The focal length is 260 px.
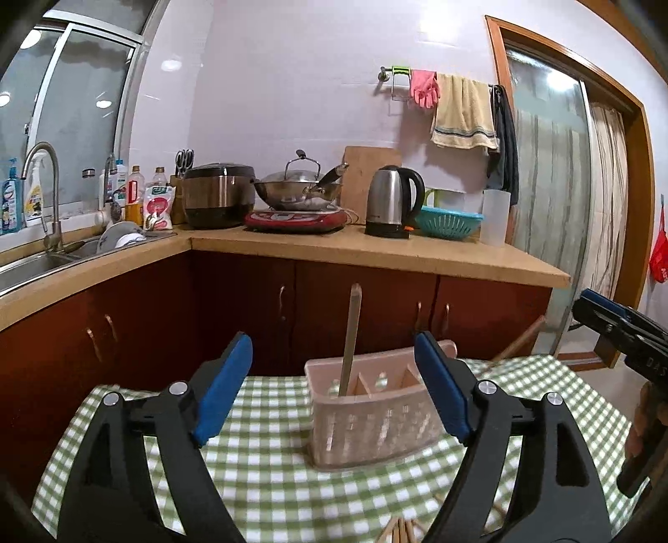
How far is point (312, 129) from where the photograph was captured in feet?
3.531

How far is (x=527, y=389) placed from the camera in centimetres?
36.2

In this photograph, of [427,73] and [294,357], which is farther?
[427,73]

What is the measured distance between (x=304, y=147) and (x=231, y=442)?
1163 millimetres

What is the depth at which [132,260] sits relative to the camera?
18.96 inches

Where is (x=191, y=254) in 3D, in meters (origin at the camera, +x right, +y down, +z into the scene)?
(-0.446, -0.049, 0.718)

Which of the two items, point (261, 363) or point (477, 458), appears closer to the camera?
point (477, 458)

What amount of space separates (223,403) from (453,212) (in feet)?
2.831

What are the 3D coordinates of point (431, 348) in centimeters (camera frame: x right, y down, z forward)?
(4.0, 3.2, 9.6)

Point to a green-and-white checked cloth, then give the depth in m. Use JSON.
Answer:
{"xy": [266, 467], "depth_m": 0.244}

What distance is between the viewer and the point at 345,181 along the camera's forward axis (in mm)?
1075

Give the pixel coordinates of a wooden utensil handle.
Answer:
(349, 337)

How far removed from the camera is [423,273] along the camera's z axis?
59.5 cm

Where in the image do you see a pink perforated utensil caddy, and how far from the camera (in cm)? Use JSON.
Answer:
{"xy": [375, 422], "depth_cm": 22.4}

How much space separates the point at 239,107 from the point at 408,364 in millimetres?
1410

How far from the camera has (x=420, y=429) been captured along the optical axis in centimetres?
25.1

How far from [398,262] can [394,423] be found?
1.337 ft

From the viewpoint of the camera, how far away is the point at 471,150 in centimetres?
95.0

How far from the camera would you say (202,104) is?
1.139m

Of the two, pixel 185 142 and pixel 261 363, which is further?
pixel 185 142
